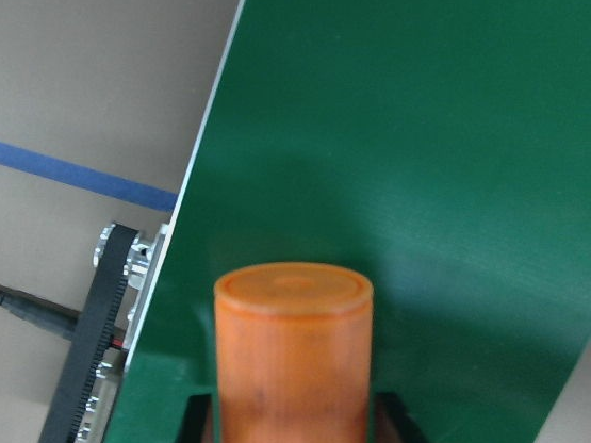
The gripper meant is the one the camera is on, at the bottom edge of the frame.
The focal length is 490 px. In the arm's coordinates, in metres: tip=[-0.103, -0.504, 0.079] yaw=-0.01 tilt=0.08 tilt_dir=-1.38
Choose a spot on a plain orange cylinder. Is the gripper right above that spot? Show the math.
Plain orange cylinder: pixel (291, 320)
Going straight down, the gripper lands at: (291, 421)
Offset right in the picture: about -0.002 m
Offset up in the picture: about 0.045 m
Picture right, in the arm's axes = (cos(yaw), sin(yaw)) = (cos(-0.01), sin(-0.01)) = (1.000, -0.010)
Picture up, in the arm's axes = (-sin(yaw), cos(yaw)) = (0.010, 1.000)
Move = offset right * picture right + offset up * picture up = -0.002 * (1.000, -0.010) + 0.045 * (0.010, 1.000) = (-0.002, 0.045) m
Target = tip + move = (-0.103, -0.504) + (-0.002, 0.045) = (-0.105, -0.459) m
Length of the move = sqrt((-0.002)^2 + 0.045^2) = 0.045 m
Lined up (within 0.02 m)? 0.045 >= 0.02, so no
